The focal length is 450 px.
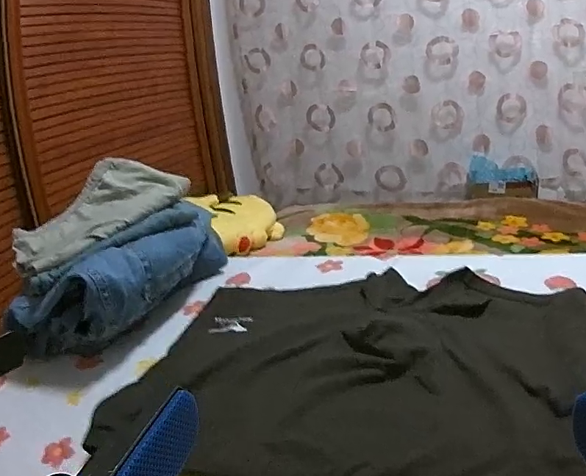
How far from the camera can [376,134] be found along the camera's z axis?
6.855 ft

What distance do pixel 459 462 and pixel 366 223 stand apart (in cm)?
119.7

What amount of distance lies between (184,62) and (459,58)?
1.16 m

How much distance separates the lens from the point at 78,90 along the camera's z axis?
1004 mm

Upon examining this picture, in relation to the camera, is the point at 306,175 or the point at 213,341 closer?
the point at 213,341

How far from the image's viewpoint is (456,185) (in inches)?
78.61

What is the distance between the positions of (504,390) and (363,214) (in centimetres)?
122.2

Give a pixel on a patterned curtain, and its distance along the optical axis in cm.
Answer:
(448,54), 182.4 cm

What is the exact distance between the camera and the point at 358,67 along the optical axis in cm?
201.6

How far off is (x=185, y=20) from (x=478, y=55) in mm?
1215

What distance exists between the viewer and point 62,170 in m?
0.98

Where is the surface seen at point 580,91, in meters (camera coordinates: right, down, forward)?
(1.167, -0.642, 1.596)

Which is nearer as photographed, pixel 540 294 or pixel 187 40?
pixel 540 294

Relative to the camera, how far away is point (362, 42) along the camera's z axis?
1.97 m

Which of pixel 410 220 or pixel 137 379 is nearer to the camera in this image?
pixel 137 379

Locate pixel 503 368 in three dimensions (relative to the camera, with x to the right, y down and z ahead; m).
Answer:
(0.137, 0.087, 0.275)

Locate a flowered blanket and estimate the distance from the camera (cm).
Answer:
(462, 227), 122.7 cm

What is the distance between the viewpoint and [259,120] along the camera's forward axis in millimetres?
2321

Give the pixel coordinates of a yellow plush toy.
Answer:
(238, 216)

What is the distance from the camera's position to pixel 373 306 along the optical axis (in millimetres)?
393
